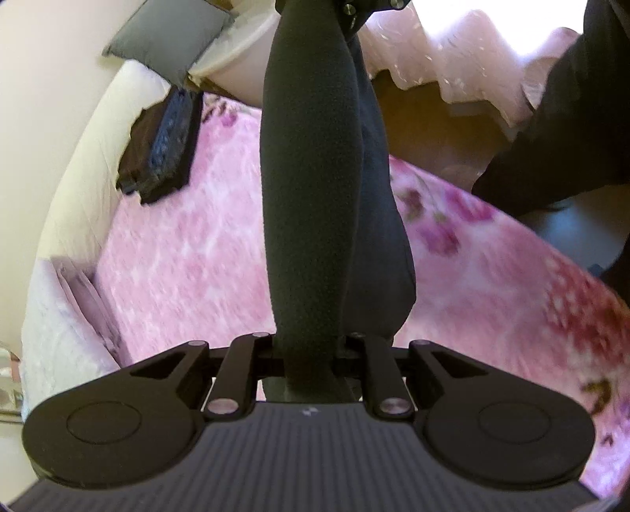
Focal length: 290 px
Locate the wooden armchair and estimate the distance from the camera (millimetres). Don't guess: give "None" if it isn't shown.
None
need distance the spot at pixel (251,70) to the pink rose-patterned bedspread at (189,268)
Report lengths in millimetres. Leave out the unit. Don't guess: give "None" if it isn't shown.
667
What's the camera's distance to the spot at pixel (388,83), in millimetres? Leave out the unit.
1077
